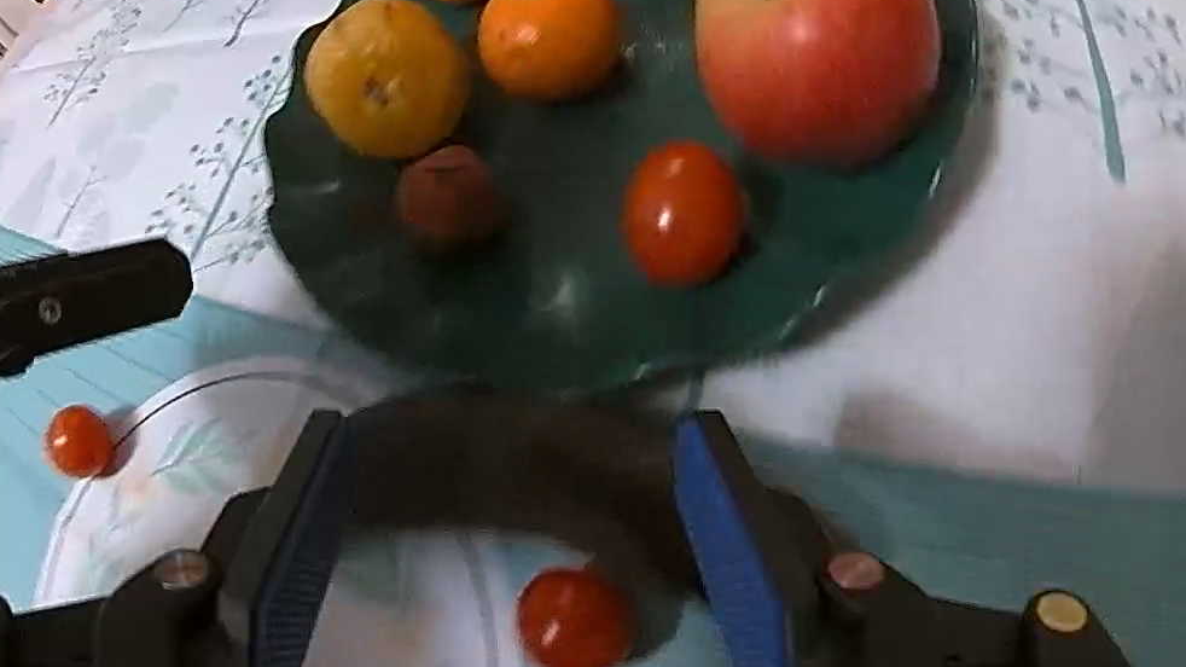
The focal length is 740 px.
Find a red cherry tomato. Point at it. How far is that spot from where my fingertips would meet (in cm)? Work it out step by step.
Where the fingertips would meet: at (521, 437), depth ≈ 12.9 cm
Red cherry tomato: at (682, 209), depth ≈ 17.2 cm
Forward = object depth - fingertip depth = 17.2 - 12.9 = 4.3 cm
Right of the fingertips ≈ 3.8 cm
Down from the fingertips ≈ -4.2 cm
Straight-line distance = √(forward² + right² + down²) = √(4.3² + 3.8² + (-4.2)²) = 7.1 cm
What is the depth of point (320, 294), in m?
0.210
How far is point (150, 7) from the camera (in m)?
0.441
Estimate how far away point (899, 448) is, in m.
0.152
